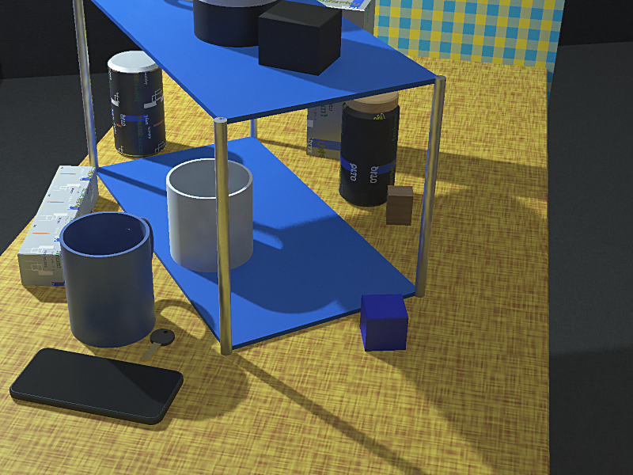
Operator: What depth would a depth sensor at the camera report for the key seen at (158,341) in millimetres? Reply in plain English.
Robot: Approximately 964 millimetres.
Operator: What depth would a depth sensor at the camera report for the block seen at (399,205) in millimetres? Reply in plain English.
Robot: Approximately 1155 millimetres.
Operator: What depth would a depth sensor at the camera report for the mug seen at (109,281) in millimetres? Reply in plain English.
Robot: Approximately 921 millimetres.
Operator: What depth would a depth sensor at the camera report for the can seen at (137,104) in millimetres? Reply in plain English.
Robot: Approximately 1254 millimetres.
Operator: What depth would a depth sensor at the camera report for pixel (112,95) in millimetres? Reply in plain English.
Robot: Approximately 1262 millimetres.
